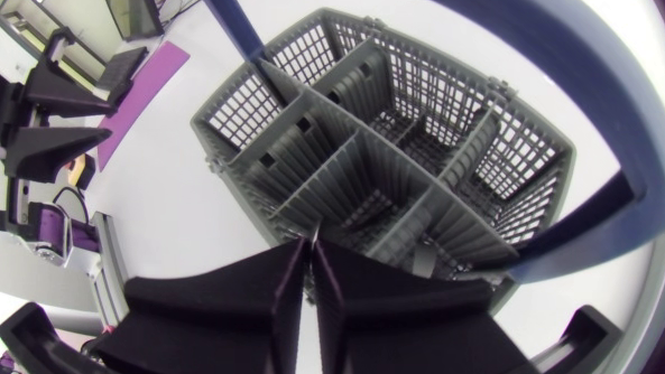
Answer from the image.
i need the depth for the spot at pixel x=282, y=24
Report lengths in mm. About 385 mm.
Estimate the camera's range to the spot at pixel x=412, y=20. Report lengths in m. About 0.309 m.
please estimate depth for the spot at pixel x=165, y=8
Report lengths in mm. About 741 mm.
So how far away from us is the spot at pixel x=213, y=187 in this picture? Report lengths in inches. About 11.6 in.
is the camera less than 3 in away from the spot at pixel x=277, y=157 No.
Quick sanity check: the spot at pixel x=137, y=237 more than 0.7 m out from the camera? No.
